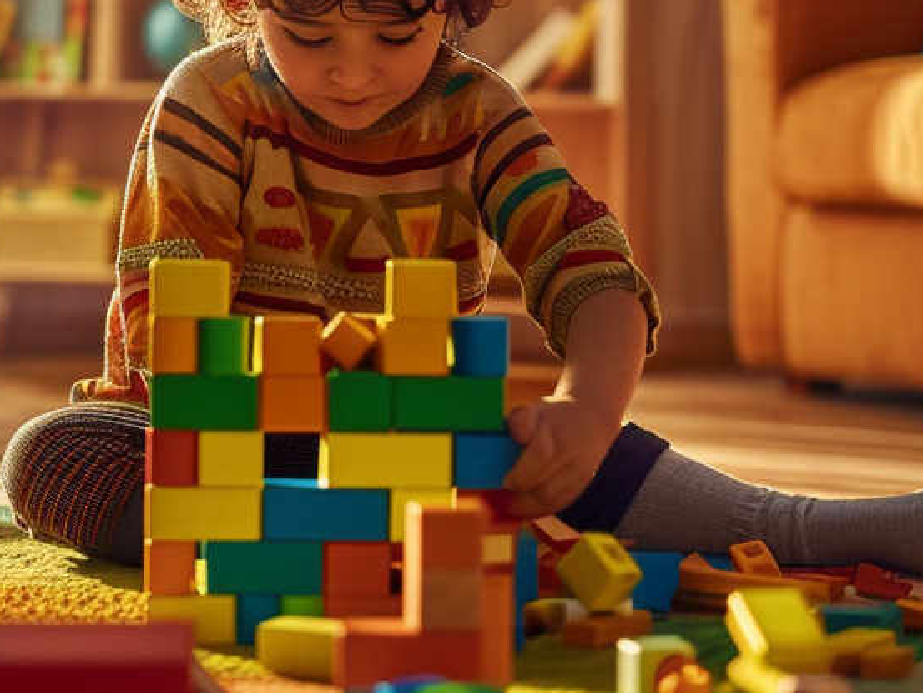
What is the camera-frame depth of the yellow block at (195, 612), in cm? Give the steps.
Edge pixels: (148, 619), (235, 619)
Real size parallel to the image plane ≈ 4.7 cm
Size in pixels = 235 − 148 = 87 px
Focal length ≈ 2080 px
Distance = focal length × real size / size in pixels = 2080 × 4.7 / 87 = 112.4 cm
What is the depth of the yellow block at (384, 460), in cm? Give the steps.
Edge pixels: (318, 459), (452, 460)
Real size parallel to the image plane ≈ 7.0 cm
Size in pixels = √((452 − 318)² + (460 − 459)²) = 134 px
Distance = focal length × real size / size in pixels = 2080 × 7.0 / 134 = 108.7 cm
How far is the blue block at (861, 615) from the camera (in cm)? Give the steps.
Edge pixels: (820, 616), (902, 617)
Real size parallel to the image plane ≈ 4.7 cm
Size in pixels = √((902 − 820)² + (617 − 616)²) = 82 px
Distance = focal length × real size / size in pixels = 2080 × 4.7 / 82 = 119.2 cm
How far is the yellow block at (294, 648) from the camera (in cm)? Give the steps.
Edge pixels: (256, 631), (342, 631)
Real size parallel to the image plane ≈ 4.4 cm
Size in pixels = 342 − 256 = 86 px
Distance = focal length × real size / size in pixels = 2080 × 4.4 / 86 = 106.4 cm
